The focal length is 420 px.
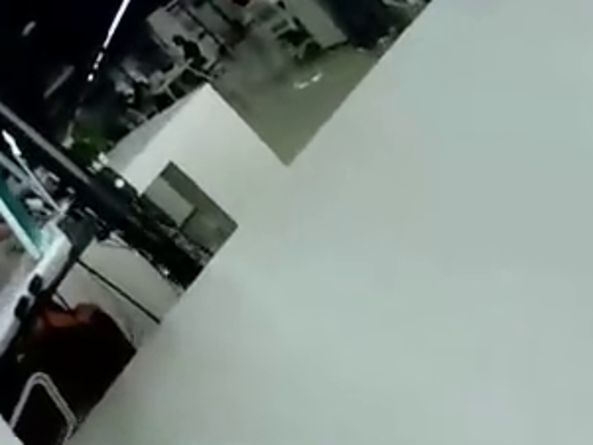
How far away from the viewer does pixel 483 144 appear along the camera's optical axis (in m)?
0.304

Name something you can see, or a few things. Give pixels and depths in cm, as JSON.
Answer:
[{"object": "table", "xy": [560, 260], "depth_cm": 19.4}]

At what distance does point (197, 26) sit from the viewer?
4.901 meters

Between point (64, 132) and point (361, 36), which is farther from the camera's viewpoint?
point (64, 132)

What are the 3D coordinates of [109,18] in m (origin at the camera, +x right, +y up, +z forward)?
(-2.240, 2.737, 4.487)

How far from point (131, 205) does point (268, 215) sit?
19.2 cm

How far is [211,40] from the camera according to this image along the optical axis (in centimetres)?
501.1

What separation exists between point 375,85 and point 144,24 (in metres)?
5.215

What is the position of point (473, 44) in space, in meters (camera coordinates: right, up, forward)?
(0.218, 0.218, 0.434)

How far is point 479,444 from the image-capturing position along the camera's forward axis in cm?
15.5

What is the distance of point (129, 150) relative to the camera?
205.3 cm

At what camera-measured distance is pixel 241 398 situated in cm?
27.1

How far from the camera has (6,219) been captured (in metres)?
0.290

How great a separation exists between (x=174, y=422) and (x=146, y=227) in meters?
0.296

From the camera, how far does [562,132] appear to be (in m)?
0.254

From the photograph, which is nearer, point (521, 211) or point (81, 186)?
point (521, 211)

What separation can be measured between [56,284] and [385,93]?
423mm

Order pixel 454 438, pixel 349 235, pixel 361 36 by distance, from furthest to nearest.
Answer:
pixel 361 36
pixel 349 235
pixel 454 438
